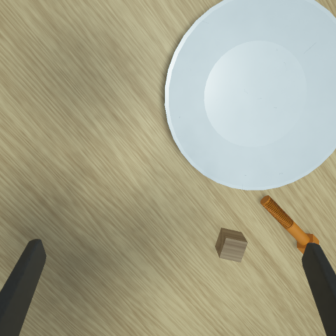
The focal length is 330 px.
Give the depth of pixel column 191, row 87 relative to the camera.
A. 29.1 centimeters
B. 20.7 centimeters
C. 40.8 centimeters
A.
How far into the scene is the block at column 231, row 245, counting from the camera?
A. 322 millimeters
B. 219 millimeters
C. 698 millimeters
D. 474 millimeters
A.
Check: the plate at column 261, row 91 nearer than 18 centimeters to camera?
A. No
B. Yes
A.
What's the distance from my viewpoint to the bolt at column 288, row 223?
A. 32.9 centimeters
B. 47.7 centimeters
A.
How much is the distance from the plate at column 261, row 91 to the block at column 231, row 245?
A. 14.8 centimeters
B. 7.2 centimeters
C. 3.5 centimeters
A.
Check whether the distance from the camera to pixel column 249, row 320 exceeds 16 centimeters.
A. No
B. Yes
B.
